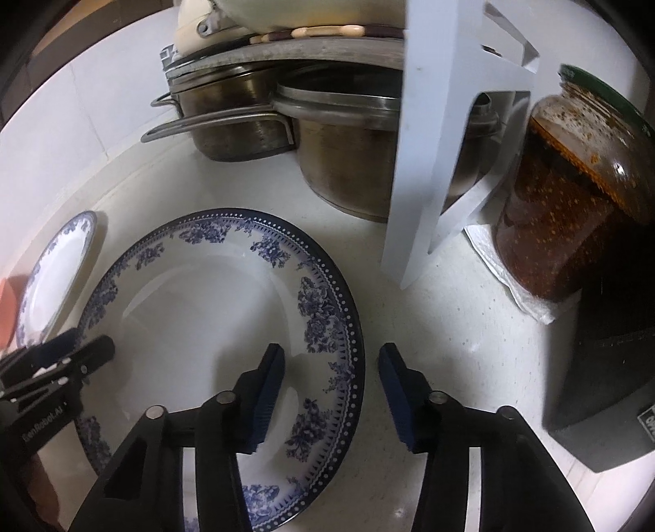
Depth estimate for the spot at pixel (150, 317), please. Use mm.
Around 129 mm.
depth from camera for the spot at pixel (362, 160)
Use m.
I'd estimate 0.121 m.
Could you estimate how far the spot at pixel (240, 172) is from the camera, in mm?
Approximately 196 mm.
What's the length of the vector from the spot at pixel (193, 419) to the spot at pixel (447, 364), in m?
About 0.110 m.
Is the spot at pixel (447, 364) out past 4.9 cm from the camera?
yep
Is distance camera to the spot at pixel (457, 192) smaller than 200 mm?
yep
